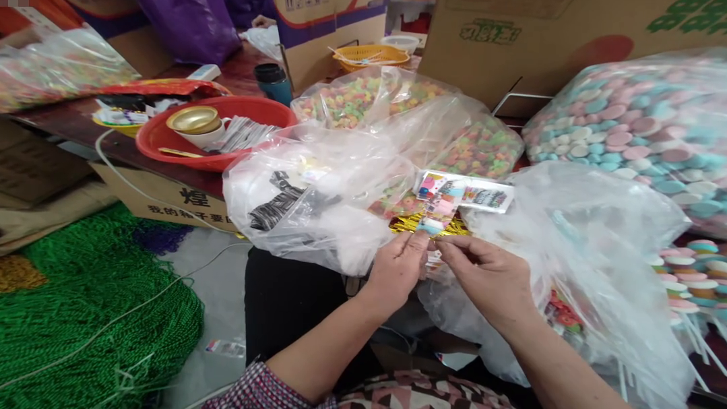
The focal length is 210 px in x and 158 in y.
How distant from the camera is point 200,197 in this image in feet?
2.175

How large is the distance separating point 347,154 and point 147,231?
1181 millimetres

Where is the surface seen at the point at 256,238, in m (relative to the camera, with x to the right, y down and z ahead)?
(-0.151, 0.064, 0.294)

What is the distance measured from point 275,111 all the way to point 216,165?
0.714 ft

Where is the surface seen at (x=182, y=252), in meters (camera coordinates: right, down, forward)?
(-0.863, 0.302, 0.988)

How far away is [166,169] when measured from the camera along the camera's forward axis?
47.4 cm

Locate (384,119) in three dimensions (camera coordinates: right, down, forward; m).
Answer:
(0.048, -0.251, 0.480)

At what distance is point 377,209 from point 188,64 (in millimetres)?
1127

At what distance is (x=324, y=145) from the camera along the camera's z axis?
15.13 inches

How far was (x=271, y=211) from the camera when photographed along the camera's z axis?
0.313 meters

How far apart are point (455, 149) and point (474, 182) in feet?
0.518

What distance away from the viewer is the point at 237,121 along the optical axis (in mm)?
487

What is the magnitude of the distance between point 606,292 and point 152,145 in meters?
0.751

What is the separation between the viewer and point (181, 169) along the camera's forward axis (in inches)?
18.55

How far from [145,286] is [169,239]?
0.910 feet

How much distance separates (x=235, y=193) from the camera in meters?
0.321

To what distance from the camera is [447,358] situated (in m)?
0.691

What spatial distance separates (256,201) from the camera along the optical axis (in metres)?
0.333
